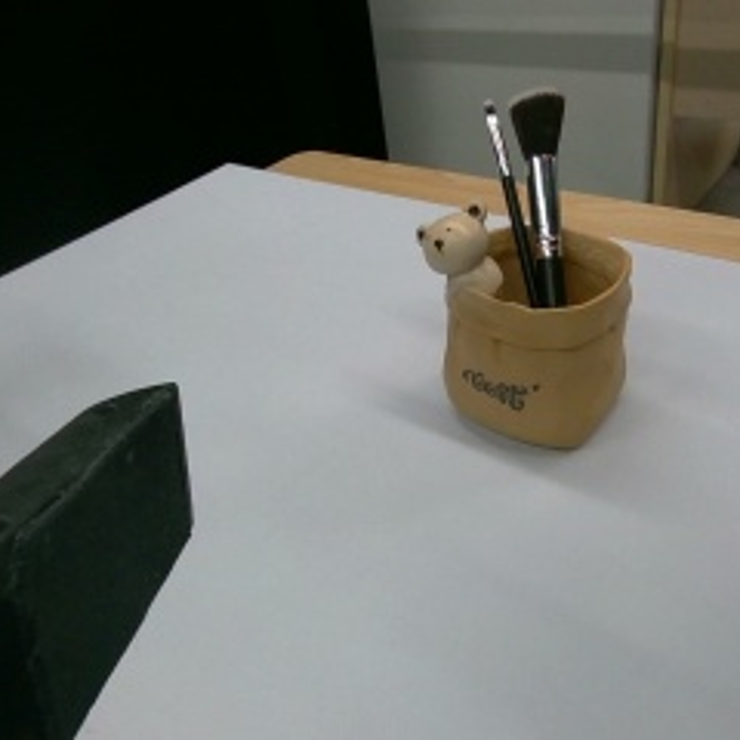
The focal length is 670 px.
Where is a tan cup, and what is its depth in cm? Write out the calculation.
Location: (534, 359)
Opposite edges: (449, 333), (622, 342)
Span in the image = sqrt((622 - 449)^2 + (342 - 333)^2) = 173 px
Real span ≈ 7.3 cm
Depth = focal length * real span / span in the image = 670 * 7.3 / 173 = 28.3 cm
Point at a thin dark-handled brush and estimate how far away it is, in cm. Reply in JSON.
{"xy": [538, 103], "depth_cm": 29.3}
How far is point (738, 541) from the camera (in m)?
0.252
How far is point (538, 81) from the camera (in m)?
1.513
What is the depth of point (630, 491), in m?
0.278
